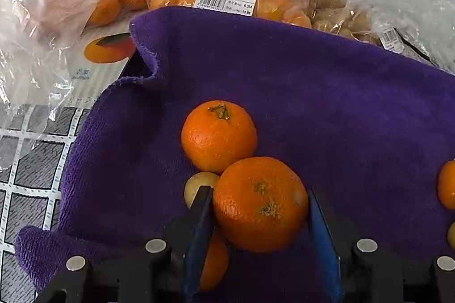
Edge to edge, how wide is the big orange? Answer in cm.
That'd be about 3.7 centimeters.
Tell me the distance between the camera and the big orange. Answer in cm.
The depth is 9.9 centimeters.
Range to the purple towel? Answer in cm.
The depth is 22.4 centimeters.
